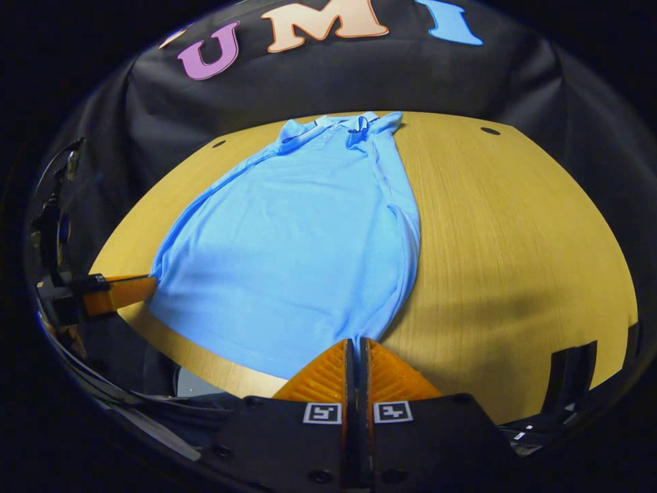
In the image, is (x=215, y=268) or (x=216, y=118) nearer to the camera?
(x=215, y=268)

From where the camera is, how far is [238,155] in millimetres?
478

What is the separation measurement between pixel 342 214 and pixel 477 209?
0.535 feet

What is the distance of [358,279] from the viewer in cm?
18.9

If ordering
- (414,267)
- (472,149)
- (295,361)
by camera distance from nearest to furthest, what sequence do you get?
(295,361), (414,267), (472,149)

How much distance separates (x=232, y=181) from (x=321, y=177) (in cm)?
18.6

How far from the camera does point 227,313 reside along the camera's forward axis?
0.19 meters

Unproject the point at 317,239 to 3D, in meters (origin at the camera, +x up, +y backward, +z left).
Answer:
(0.008, -0.231, 0.011)

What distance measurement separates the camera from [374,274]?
0.19 meters

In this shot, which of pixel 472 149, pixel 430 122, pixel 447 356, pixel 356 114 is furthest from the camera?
pixel 356 114

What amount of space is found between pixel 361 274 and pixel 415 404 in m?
0.14

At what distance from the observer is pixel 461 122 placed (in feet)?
1.41

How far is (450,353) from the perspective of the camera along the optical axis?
0.13m

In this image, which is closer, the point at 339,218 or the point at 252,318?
the point at 252,318

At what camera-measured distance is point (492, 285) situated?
151 millimetres

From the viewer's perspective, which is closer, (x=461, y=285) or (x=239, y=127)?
(x=461, y=285)

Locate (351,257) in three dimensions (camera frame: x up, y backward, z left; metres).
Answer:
(-0.012, -0.207, -0.022)

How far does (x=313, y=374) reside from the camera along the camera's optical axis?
9.5cm

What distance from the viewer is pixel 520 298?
133 millimetres

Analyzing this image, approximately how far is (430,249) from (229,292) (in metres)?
0.21

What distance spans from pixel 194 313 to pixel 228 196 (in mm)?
226

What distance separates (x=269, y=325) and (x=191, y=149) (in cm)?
96.5

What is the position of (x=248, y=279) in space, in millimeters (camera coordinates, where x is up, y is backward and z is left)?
(-38, -215, 85)
